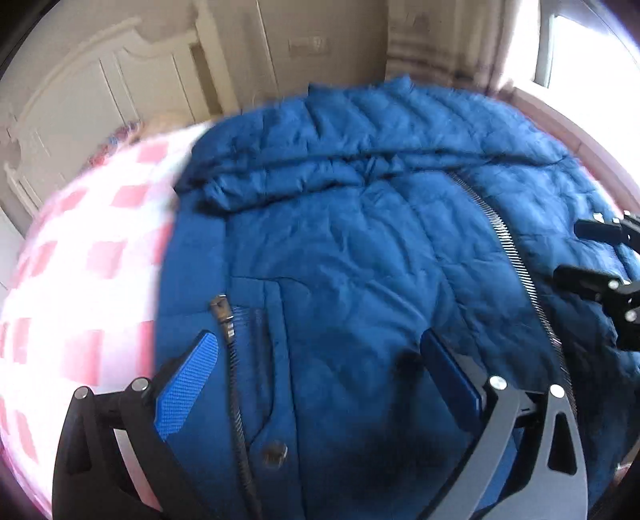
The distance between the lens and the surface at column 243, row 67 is 75.3 centimeters.
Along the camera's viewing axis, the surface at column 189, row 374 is 8.1 centimeters out.
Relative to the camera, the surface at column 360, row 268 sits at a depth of 13.7 centimeters.
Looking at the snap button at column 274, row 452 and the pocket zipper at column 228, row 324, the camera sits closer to the snap button.
